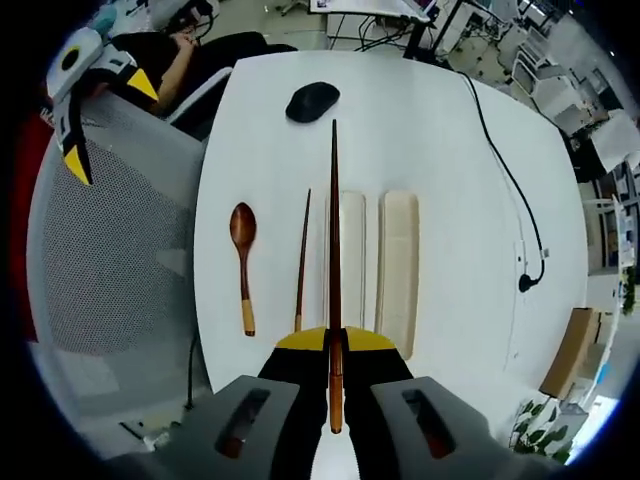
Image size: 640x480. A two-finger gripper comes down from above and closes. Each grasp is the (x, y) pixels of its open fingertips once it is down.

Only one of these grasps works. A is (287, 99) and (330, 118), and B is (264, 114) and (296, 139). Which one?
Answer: A

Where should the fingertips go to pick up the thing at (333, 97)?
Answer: [[289, 98], [336, 113]]

